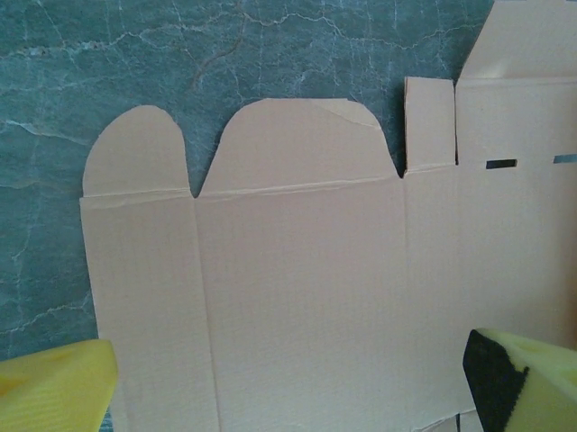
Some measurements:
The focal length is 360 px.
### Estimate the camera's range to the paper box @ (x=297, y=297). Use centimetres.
Somewhere near 16.4 centimetres.

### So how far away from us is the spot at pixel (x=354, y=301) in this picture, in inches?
Depth: 7.0 inches.

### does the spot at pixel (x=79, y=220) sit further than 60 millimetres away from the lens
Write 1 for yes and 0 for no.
1

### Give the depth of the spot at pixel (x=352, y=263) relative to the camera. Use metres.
0.175 metres or so.

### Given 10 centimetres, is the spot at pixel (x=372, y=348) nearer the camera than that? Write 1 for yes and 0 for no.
0

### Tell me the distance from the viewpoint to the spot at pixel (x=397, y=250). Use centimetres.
I'd say 18.5 centimetres.

